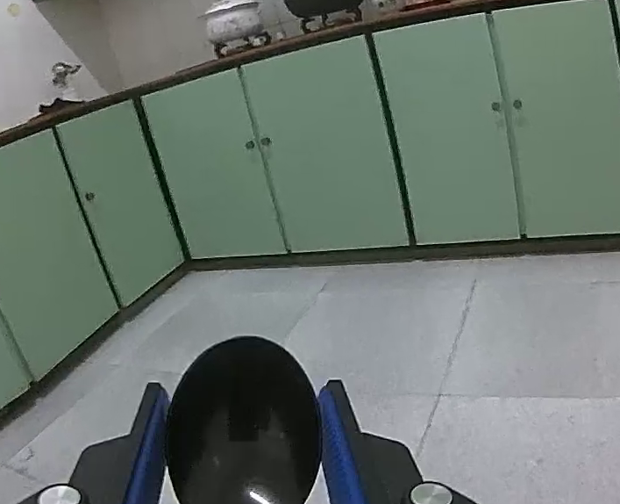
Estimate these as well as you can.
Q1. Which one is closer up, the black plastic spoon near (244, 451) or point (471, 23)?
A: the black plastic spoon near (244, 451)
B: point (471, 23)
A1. A

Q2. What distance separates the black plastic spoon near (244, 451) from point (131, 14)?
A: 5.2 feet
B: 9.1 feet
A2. B

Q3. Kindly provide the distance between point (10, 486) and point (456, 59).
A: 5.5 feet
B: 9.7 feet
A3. A

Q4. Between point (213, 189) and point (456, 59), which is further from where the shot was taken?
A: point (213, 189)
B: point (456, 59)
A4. A

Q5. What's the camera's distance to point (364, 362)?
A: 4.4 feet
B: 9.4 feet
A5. A

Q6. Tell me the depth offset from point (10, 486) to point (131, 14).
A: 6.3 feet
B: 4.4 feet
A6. B

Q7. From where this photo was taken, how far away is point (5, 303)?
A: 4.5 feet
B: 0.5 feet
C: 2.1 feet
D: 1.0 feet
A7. A

